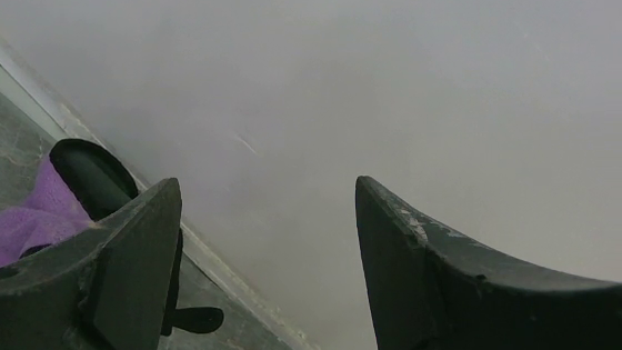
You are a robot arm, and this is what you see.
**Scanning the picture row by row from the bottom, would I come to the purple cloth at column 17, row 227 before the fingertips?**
Yes.

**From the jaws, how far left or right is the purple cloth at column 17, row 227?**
About 0.149 m left.

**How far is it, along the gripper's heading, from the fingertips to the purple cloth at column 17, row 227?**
I'd say 0.040 m.

